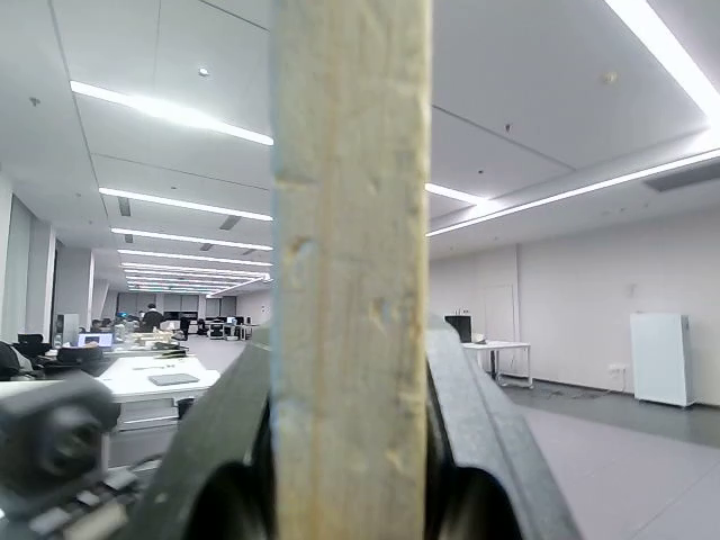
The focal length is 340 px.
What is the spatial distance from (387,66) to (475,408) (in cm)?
6.0

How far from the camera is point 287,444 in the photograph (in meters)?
0.057

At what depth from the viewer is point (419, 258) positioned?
5.8cm

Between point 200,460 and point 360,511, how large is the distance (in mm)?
28

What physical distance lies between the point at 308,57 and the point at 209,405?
62 mm

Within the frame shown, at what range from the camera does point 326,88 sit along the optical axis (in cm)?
5.6

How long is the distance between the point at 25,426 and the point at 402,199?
0.692 ft

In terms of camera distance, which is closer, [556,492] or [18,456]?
[556,492]

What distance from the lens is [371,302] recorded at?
5.7 centimetres

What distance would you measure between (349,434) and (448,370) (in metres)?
0.024

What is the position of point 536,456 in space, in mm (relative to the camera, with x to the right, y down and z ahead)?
(29, 27, 55)

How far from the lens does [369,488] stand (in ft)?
0.194

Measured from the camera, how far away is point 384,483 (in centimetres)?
5.9

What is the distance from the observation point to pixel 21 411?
160 millimetres

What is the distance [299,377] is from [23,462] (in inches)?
7.68

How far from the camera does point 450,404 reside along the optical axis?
6.1cm

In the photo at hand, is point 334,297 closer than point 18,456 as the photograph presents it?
Yes

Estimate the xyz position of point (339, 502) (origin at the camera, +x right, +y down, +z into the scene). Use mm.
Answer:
(-3, 37, 59)

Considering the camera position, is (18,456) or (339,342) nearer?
(339,342)

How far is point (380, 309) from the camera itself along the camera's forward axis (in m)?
0.057

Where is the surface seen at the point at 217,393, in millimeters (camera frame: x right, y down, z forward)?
(-26, 20, 65)
